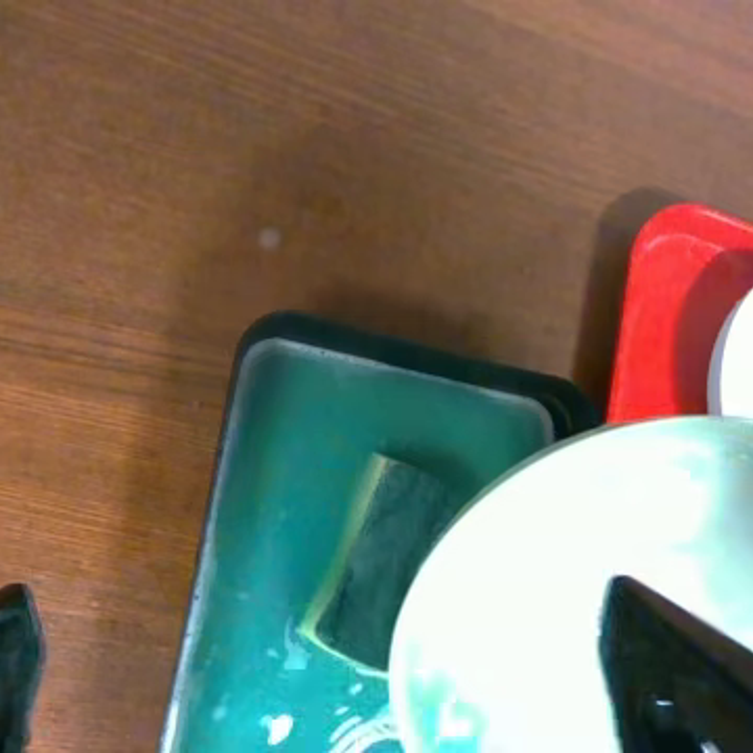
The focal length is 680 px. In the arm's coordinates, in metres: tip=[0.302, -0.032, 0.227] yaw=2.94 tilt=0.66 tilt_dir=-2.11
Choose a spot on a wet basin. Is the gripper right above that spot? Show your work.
Wet basin: pixel (279, 419)
Where the gripper would land: (193, 525)
Offset right in the picture ≈ 0.038 m
Offset up in the picture ≈ 0.052 m
Picture right, in the arm's axes = (cos(yaw), sin(yaw)) = (cos(2.94), sin(2.94)) = (-0.980, 0.200)
Picture up, in the arm's axes = (-sin(yaw), cos(yaw)) = (-0.200, -0.980)
Move = offset right × picture right + offset up × picture up = 0.038 × (-0.980, 0.200) + 0.052 × (-0.200, -0.980) = (-0.048, -0.043) m
Target = tip + move = (0.302, -0.032) + (-0.048, -0.043) = (0.254, -0.075) m
Distance to move = √((-0.048)² + (-0.043)²) = 0.064 m
Lined up (within 0.02 m)? 0.064 ≥ 0.02, so no
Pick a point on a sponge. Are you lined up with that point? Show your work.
Sponge: pixel (373, 555)
Where the gripper would land: (193, 525)
Offset right in the picture ≈ 0.085 m
Offset up in the picture ≈ -0.013 m
Picture right, in the arm's axes = (cos(yaw), sin(yaw)) = (cos(2.94), sin(2.94)) = (-0.980, 0.200)
Picture up, in the arm's axes = (-sin(yaw), cos(yaw)) = (-0.200, -0.980)
Move = offset right × picture right + offset up × picture up = 0.085 × (-0.980, 0.200) + (-0.013) × (-0.200, -0.980) = (-0.081, 0.030) m
Target = tip + move = (0.302, -0.032) + (-0.081, 0.030) = (0.221, -0.002) m
Distance to move = √((-0.081)² + 0.030²) = 0.086 m
Lined up (within 0.02 m)? 0.086 ≥ 0.02, so no
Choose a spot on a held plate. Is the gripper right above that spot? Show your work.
Held plate: pixel (657, 565)
Where the gripper would land: (193, 525)
Offset right in the picture ≈ 0.153 m
Offset up in the picture ≈ -0.008 m
Picture right, in the arm's axes = (cos(yaw), sin(yaw)) = (cos(2.94), sin(2.94)) = (-0.980, 0.200)
Picture up, in the arm's axes = (-sin(yaw), cos(yaw)) = (-0.200, -0.980)
Move = offset right × picture right + offset up × picture up = 0.153 × (-0.980, 0.200) + (-0.008) × (-0.200, -0.980) = (-0.148, 0.038) m
Target = tip + move = (0.302, -0.032) + (-0.148, 0.038) = (0.154, 0.006) m
Distance to move = √((-0.148)² + 0.038²) = 0.153 m
Lined up (within 0.02 m)? 0.153 ≥ 0.02, so no
